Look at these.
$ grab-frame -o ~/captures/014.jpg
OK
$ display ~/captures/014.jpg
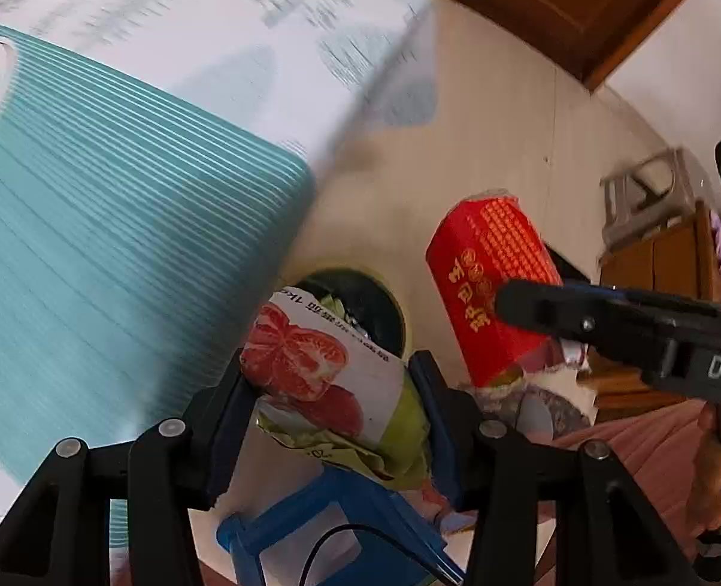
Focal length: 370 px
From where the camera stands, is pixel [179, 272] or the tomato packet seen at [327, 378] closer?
The tomato packet seen at [327, 378].

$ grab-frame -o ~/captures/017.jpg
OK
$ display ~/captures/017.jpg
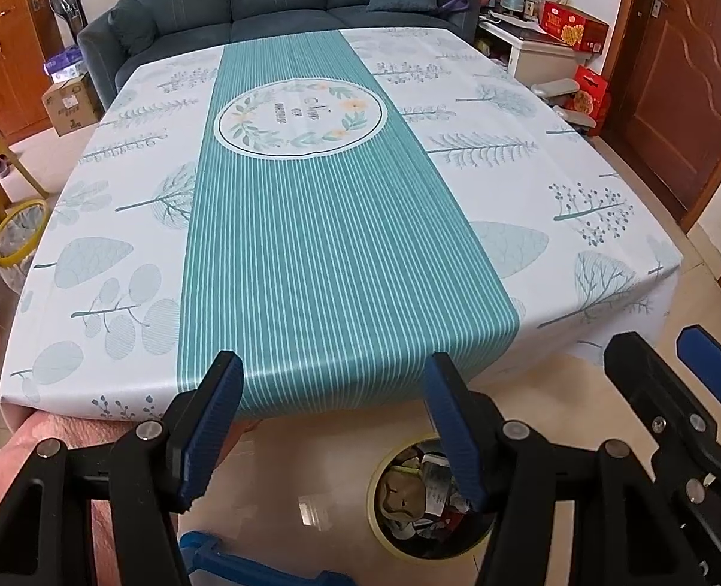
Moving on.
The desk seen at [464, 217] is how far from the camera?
11.8 in.

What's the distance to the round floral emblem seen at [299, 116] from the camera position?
15.0 in.

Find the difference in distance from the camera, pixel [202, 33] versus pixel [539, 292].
50.1 in.

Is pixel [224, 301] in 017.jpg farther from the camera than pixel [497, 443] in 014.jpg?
Yes.

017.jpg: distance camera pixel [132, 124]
14.8 in.

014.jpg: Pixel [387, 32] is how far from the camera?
9.3 in.

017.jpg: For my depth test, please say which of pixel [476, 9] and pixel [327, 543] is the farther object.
Pixel [476, 9].

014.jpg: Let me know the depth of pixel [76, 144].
6.2 in.

